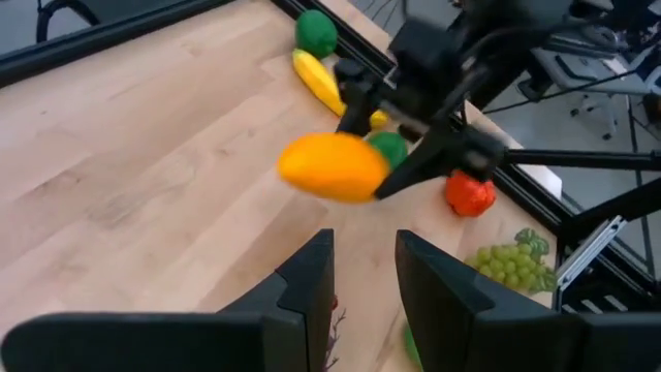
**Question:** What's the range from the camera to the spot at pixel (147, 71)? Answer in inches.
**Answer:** Maybe 16.6 inches.

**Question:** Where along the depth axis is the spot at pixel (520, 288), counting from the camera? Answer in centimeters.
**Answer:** Close to 48.4 centimeters.

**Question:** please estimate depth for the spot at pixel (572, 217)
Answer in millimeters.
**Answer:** Somewhere near 603 millimeters.

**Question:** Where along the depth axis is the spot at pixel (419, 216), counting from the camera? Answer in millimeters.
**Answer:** I'd say 499 millimeters.

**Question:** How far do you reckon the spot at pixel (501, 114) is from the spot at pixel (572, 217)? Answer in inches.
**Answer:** Somewhere around 84.5 inches.

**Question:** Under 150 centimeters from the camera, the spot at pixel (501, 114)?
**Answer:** No

